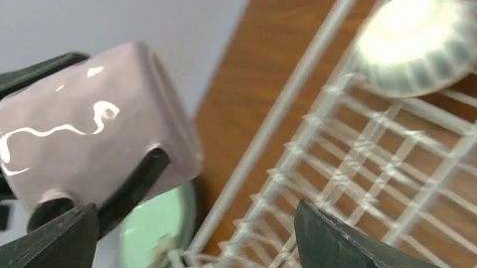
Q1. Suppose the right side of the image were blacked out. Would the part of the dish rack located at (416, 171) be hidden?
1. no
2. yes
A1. 2.

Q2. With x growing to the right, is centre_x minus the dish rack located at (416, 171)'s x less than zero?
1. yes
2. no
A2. 1.

